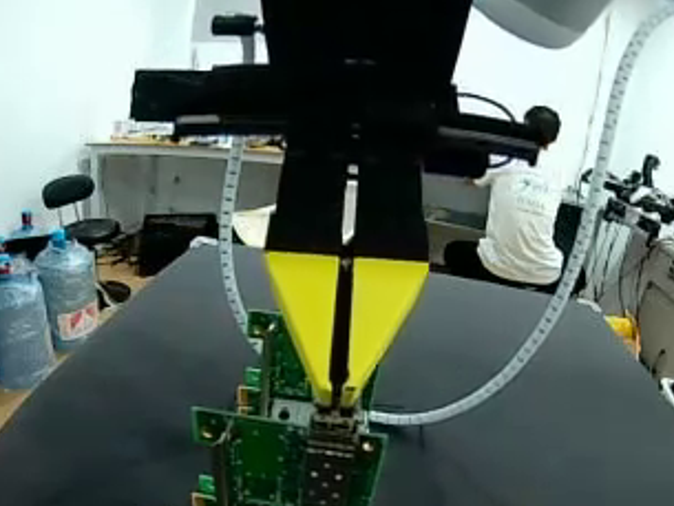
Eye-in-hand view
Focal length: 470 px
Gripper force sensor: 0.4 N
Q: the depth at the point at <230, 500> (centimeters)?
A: Around 14.6 centimetres
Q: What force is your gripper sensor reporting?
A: 0.4 N
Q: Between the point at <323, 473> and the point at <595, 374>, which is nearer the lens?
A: The point at <323, 473>
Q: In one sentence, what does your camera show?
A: It shows a black gripper with yellow tips at some green circuit boards on a dark table, with a person seated in the room behind.
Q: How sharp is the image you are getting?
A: Somewhat soft and low resolution
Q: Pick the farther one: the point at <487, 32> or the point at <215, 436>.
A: The point at <487, 32>
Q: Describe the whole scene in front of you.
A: My black gripper with yellow fingertips is reaching down to green circuit boards standing on a dark grey table. Behind the table, a person in a white shirt sits facing away, and there are large water bottles and a black stool on the left. A white desk stands against the wall at the back.
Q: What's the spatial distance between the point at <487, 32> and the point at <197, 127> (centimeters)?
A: Around 301.7 centimetres
